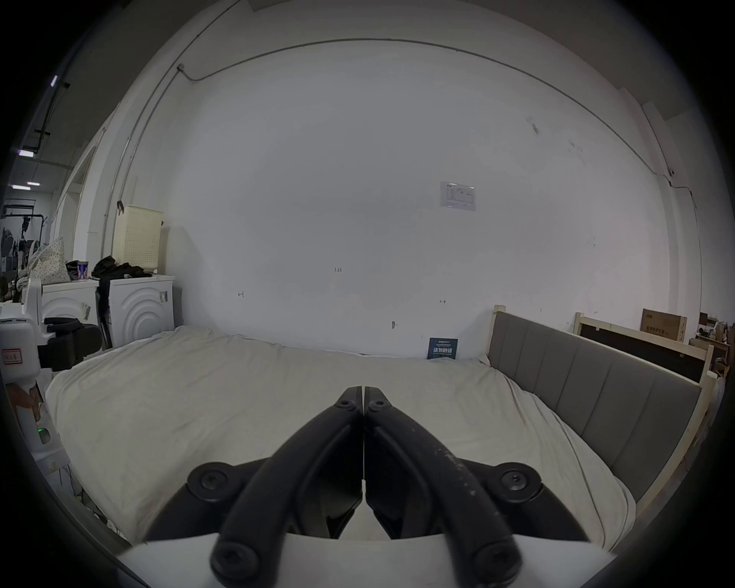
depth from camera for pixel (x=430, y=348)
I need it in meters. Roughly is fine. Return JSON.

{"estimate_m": 1.23}

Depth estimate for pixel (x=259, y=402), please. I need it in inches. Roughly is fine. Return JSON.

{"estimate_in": 24}

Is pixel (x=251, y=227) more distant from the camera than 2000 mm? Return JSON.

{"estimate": false}

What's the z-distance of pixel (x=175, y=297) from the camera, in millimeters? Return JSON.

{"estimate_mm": 1269}

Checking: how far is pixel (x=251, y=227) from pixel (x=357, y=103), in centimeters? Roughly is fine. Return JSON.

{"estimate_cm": 111}

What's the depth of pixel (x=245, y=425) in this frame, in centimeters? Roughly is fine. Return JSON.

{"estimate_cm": 47}

